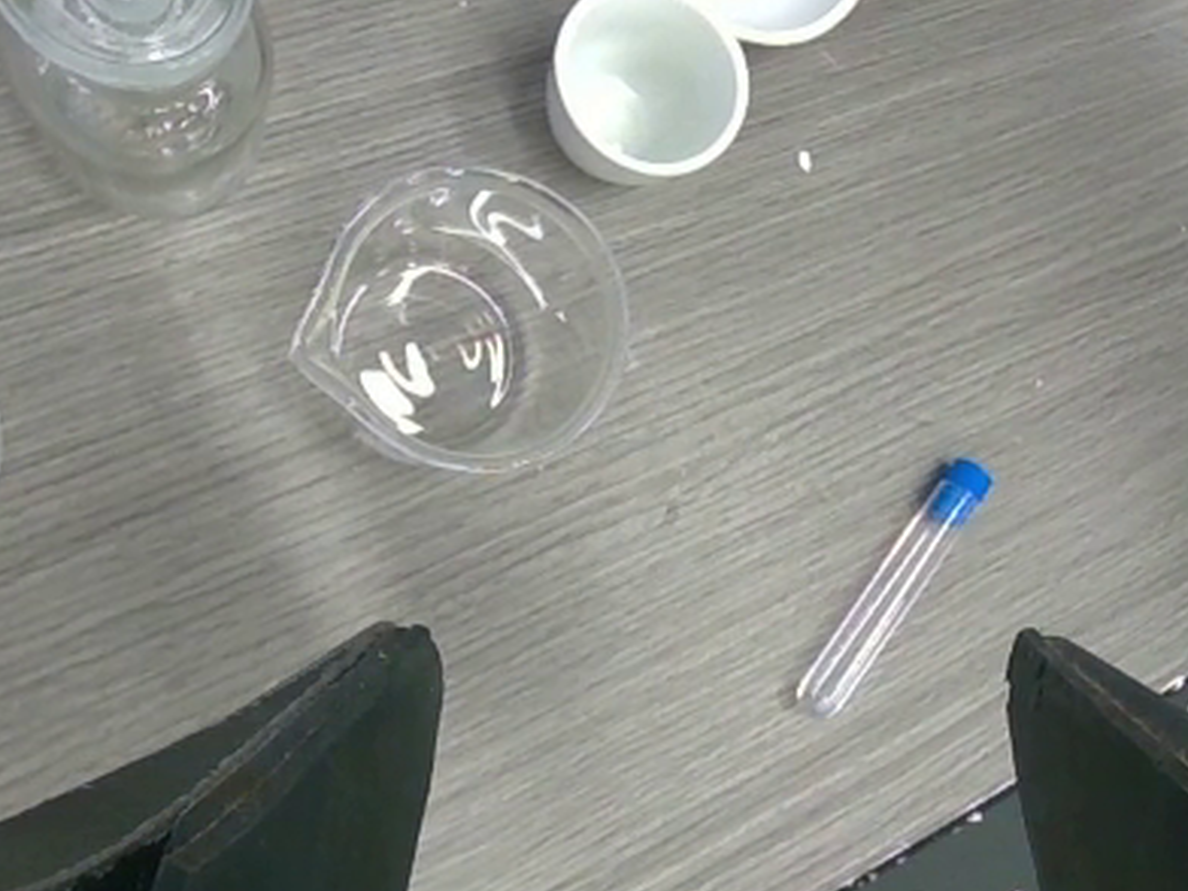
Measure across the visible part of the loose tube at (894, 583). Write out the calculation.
Real size ≈ 8.4 cm
Endpoints: (810, 711), (976, 461)
Apparent size = √((976 − 810)² + (711 − 461)²) = 300 px
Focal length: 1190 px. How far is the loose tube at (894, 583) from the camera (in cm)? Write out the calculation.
Depth = focal length × real size / apparent size = 1190 × 8.4 / 300 = 33.3 cm
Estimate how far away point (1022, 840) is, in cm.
35.5
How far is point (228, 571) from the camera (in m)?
0.267
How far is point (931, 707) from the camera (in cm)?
34.2
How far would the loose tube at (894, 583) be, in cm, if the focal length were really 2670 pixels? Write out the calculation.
Depth = focal length × real size / apparent size = 2670 × 8.4 / 300 = 74.8 cm
